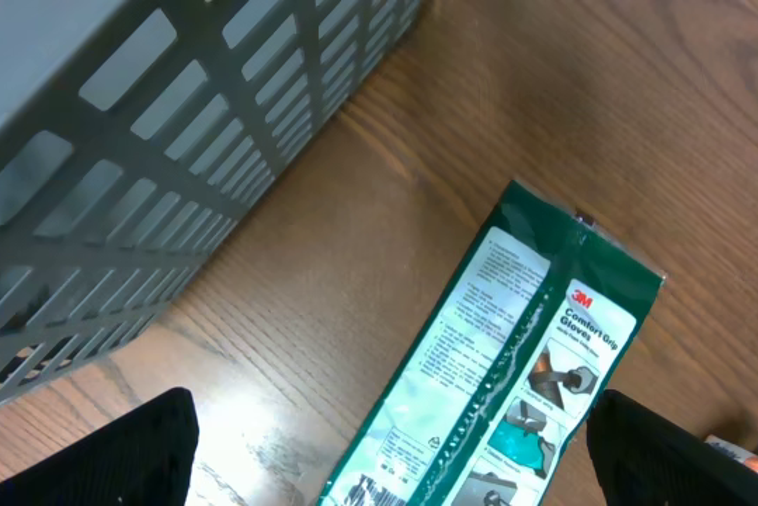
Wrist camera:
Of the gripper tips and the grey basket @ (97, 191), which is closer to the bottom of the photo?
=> The gripper tips are nearer the bottom of the photo than the grey basket @ (97, 191).
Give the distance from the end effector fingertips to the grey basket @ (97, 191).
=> Close to 10.1 cm.
